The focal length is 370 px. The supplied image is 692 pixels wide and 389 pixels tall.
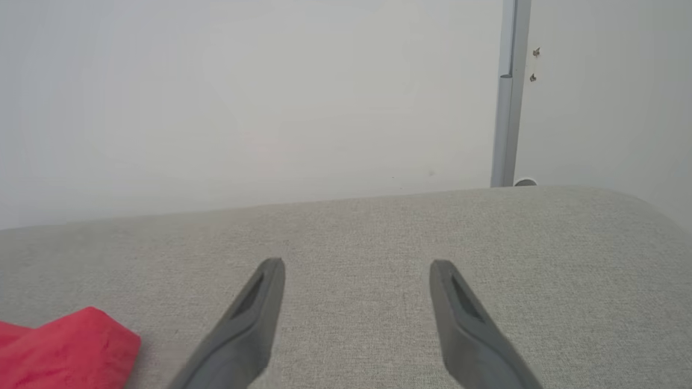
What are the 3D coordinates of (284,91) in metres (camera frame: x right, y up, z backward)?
(-0.096, 0.161, -0.586)

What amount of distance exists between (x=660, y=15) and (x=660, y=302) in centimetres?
50.8

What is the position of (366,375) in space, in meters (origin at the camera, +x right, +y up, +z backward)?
(0.014, -0.121, -0.243)

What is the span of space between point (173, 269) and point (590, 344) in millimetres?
368

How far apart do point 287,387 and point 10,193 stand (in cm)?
76.6

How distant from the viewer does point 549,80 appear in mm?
600

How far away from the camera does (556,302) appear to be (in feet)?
0.906

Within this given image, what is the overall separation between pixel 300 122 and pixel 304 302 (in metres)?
0.367

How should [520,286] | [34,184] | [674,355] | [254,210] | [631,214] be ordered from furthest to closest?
1. [34,184]
2. [254,210]
3. [631,214]
4. [520,286]
5. [674,355]

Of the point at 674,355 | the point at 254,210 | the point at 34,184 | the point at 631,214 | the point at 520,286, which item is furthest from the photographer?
the point at 34,184

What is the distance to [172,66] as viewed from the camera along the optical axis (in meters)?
0.575

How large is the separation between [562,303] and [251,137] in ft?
1.660

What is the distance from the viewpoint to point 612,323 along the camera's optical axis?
25.4 cm

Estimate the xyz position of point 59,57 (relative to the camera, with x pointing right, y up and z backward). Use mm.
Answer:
(-447, 213, -575)

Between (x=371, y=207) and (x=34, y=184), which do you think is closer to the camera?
(x=371, y=207)

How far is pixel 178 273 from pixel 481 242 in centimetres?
29.8

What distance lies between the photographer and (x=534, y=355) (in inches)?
9.38

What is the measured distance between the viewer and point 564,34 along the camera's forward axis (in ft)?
1.854

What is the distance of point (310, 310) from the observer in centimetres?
29.7

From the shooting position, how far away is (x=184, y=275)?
362mm

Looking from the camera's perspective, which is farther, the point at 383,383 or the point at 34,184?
the point at 34,184

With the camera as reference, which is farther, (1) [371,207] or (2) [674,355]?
(1) [371,207]

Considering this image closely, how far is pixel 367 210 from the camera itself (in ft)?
1.420
